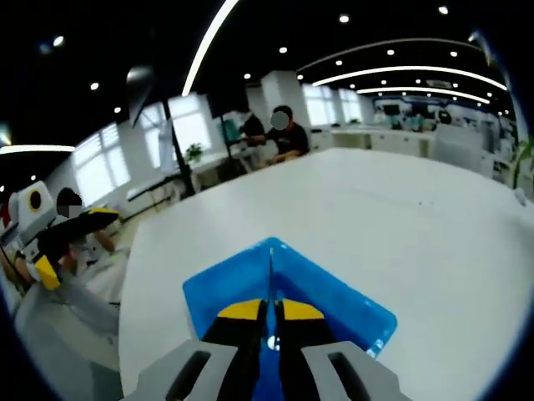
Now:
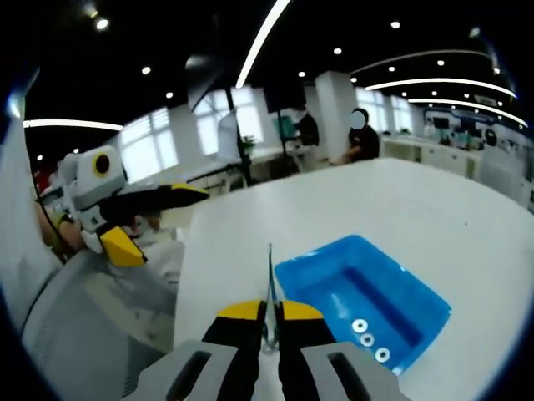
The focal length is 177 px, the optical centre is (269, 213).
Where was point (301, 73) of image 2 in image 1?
[247, 75]
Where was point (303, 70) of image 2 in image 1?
[248, 72]
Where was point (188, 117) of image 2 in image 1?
[135, 131]
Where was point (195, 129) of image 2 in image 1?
[144, 142]
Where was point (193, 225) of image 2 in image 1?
[137, 242]
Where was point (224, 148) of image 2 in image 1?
[163, 160]
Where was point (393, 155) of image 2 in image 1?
[341, 146]
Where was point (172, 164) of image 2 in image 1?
[124, 181]
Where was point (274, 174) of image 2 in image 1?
[222, 178]
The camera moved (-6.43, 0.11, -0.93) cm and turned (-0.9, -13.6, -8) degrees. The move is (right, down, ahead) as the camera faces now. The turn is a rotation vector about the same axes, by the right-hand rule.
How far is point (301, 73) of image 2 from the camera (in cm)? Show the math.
In image 1: (247, 75)
Lens distortion: too large to triangulate
Estimated depth ≈ 309.7 cm
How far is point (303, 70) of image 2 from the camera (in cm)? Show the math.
In image 1: (248, 72)
Lens distortion: too large to triangulate
Estimated depth ≈ 299.5 cm
